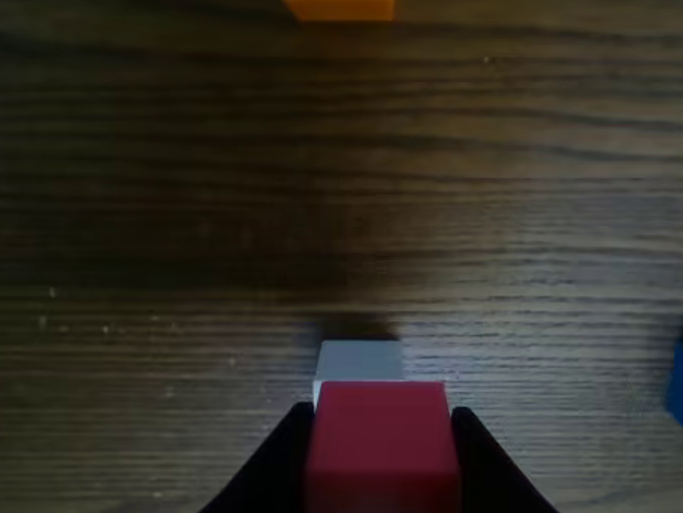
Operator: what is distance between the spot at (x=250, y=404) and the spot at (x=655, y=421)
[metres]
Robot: Roughly 0.140 m
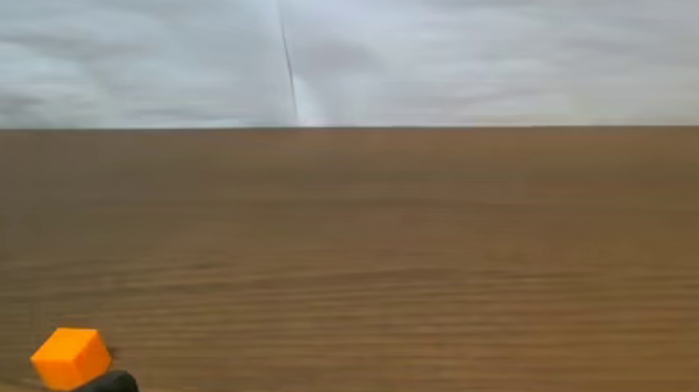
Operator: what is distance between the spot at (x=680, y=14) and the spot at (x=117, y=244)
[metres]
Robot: Roughly 0.552 m
